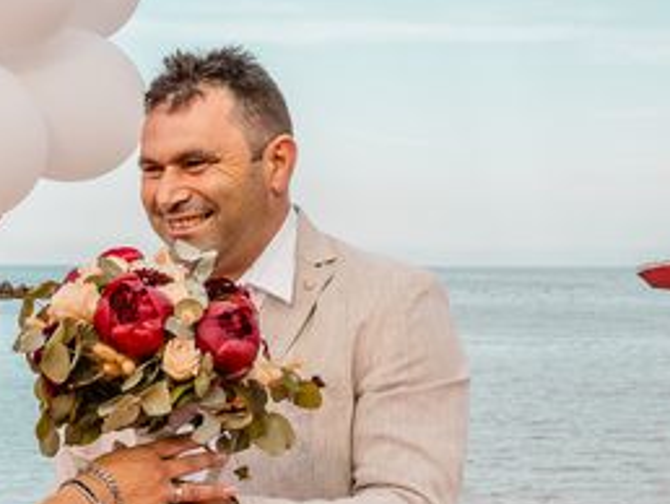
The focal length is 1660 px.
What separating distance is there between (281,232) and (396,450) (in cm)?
51

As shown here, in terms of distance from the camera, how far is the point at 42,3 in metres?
4.29

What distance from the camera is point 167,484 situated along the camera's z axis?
2.64m

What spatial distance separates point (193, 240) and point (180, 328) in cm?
51

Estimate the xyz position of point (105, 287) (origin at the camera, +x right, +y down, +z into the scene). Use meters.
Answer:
(-0.37, 0.06, 2.68)

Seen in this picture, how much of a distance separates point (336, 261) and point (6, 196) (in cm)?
143

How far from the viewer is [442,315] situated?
307 centimetres

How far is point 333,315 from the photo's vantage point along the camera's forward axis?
9.95 ft

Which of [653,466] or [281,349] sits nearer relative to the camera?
[281,349]

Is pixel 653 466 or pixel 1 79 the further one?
pixel 653 466

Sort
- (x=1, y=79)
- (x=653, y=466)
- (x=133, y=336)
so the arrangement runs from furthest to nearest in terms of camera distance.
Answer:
(x=653, y=466) → (x=1, y=79) → (x=133, y=336)

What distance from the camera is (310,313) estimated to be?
3057 millimetres

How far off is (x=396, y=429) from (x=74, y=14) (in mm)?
2168

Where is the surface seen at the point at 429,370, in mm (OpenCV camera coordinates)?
(170, 212, 2980)

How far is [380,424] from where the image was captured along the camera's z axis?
294 centimetres

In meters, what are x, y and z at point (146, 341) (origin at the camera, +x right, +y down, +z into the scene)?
(-0.29, 0.14, 2.58)

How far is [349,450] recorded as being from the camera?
3010 mm

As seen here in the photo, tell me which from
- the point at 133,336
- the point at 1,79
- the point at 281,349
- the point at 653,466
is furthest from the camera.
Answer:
the point at 653,466

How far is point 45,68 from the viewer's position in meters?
4.55

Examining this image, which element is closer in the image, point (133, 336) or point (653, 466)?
point (133, 336)

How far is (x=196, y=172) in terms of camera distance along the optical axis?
121 inches

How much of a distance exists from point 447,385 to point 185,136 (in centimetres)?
66

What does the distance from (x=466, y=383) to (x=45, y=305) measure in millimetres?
764
